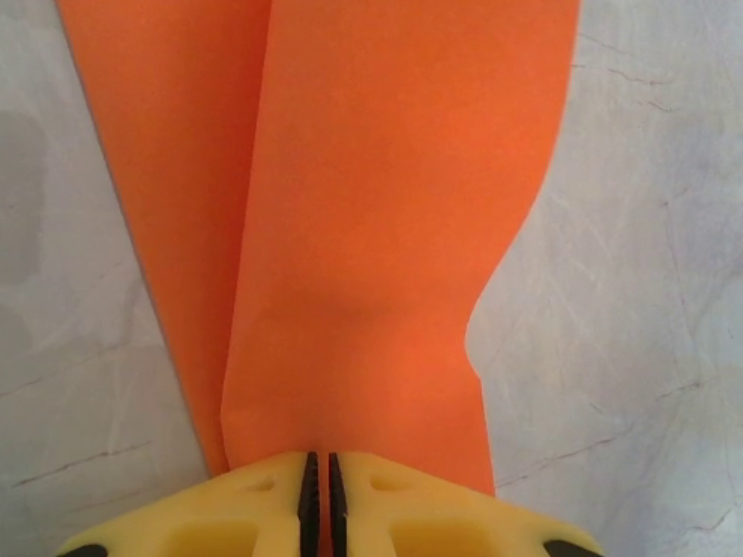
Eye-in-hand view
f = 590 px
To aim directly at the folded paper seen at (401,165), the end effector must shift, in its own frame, up.
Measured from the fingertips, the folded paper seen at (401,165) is 5.2 cm away.
